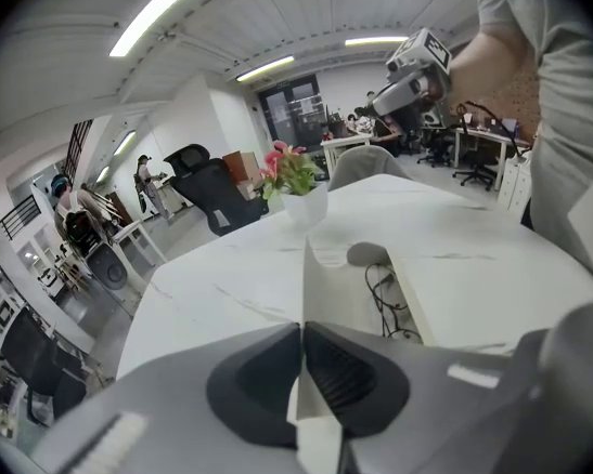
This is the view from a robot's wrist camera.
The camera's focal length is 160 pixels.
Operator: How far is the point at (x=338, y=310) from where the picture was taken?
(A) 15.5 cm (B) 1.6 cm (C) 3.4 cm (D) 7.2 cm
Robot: A
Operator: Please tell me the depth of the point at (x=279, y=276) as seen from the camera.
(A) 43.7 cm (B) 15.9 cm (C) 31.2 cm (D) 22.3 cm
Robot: D
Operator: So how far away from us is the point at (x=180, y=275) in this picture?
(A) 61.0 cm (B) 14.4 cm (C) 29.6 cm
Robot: C
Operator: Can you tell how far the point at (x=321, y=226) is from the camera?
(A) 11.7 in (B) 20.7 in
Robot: A
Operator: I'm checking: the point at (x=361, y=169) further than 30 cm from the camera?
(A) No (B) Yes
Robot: B
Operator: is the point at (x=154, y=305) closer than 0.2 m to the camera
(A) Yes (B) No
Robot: B
